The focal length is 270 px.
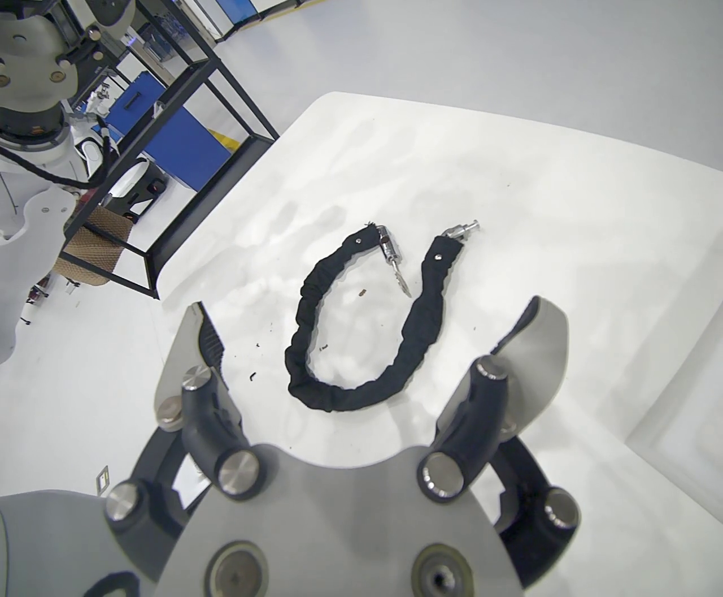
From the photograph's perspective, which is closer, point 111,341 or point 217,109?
point 111,341

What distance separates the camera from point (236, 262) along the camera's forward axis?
487 millimetres

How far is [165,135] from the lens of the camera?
6.547 ft

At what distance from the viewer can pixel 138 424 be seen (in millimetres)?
1456

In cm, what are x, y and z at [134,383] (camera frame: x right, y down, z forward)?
(-139.3, 60.1, 164.1)

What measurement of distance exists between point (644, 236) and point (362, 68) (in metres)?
2.561

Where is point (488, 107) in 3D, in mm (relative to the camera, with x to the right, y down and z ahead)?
(700, -941, 1340)

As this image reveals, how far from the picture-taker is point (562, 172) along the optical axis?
28.3cm

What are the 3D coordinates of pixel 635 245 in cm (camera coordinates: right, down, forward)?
(25.6, -4.0, 22.5)

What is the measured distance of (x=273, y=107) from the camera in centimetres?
252.2

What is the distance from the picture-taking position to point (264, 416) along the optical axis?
12.77 inches

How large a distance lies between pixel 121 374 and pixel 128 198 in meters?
2.088

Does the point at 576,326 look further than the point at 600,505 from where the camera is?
Yes

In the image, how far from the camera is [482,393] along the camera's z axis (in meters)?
0.072

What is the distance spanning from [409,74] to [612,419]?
223.9cm

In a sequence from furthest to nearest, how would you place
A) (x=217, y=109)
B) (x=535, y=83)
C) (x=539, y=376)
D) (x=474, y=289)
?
(x=217, y=109), (x=535, y=83), (x=474, y=289), (x=539, y=376)

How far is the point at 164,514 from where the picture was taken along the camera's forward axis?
0.201 ft

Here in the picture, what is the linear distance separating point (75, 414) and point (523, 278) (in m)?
2.840

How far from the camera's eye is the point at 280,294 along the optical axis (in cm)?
40.2

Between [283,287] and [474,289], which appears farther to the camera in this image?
[283,287]

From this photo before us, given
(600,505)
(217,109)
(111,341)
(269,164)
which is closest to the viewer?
(600,505)

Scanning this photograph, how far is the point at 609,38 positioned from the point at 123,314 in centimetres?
360.5

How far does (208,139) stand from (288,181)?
2230 mm
